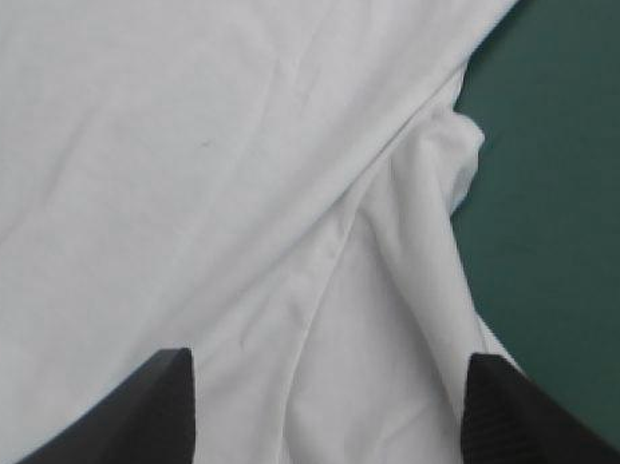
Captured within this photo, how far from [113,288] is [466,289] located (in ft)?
0.52

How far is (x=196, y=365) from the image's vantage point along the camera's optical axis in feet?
0.96

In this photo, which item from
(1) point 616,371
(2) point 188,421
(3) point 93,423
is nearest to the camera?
(3) point 93,423

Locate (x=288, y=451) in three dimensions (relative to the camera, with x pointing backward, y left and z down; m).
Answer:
(-0.277, 0.009, 0.091)

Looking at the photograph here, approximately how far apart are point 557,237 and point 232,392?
0.501 ft

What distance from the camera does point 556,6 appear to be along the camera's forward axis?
290 millimetres

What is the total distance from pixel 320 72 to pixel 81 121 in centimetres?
11.7

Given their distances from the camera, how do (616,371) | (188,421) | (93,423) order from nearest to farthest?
(93,423) < (188,421) < (616,371)

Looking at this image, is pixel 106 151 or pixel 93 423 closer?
pixel 93 423

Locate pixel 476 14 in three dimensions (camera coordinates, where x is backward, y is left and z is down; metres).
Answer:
(-0.296, -0.075, -0.098)

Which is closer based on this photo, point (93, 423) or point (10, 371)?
point (93, 423)

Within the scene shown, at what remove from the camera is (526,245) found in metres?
0.28

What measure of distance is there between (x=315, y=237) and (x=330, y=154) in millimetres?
38

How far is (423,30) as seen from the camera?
11.80 inches

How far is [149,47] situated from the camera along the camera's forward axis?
0.32 meters

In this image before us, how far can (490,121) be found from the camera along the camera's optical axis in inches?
11.34

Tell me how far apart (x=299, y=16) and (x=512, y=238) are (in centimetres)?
14.2

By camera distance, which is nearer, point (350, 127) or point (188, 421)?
point (188, 421)

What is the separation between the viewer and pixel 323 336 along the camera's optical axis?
0.28 metres

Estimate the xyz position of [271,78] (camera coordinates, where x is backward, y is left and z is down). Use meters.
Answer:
(-0.307, 0.018, -0.072)

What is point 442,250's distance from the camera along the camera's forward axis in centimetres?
27.0

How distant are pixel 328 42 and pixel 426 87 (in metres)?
0.05

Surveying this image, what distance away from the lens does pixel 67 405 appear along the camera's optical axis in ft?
0.98
